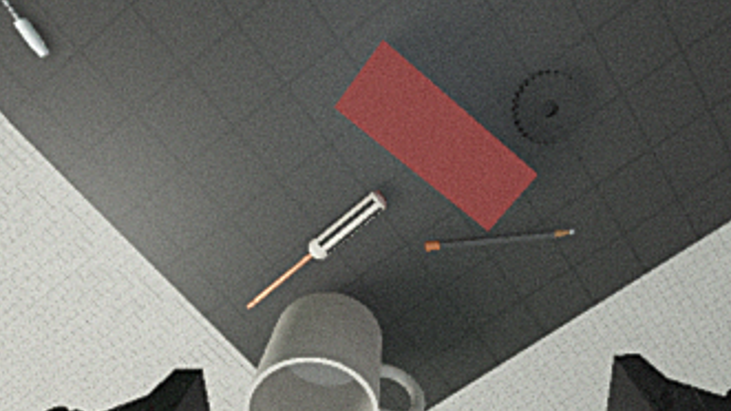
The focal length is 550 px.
Q1. In end-effector terms, how much left/right and up/down until the tool tip points at the gear?
[A] left 11 cm, up 5 cm
[B] left 11 cm, down 5 cm
[C] right 11 cm, down 5 cm
[D] right 11 cm, up 5 cm
A1. [D]

Q2. What forward advance puts the fingertips level with the mug?
[A] 27 cm
[B] 79 cm
[C] 16 cm
[D] 47 cm
A2. [A]

Q3. How far left or right, up or down, and forward or back must the fingertips move to reach the plug?
[A] left 24 cm, up 10 cm, forward 28 cm
[B] right 24 cm, down 10 cm, forward 28 cm
[C] left 24 cm, down 10 cm, forward 28 cm
[D] right 24 cm, up 10 cm, forward 28 cm
A3. [A]

Q4. does the gripper's pointing line pass within 5 cm of the screwdriver
[A] No
[B] Yes
A4. [A]

